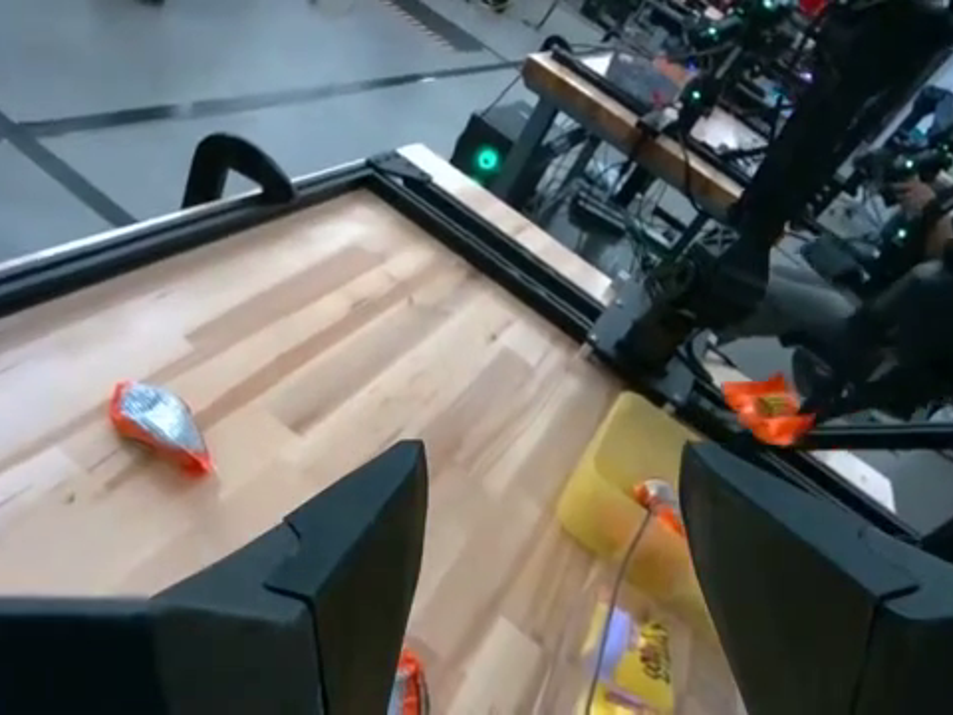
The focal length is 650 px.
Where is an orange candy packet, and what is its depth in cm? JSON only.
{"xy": [151, 418], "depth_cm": 37.8}
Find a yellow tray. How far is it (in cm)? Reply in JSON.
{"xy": [632, 453], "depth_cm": 52.7}
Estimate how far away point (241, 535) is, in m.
0.377
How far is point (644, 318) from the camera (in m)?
0.685
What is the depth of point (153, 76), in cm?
243.9
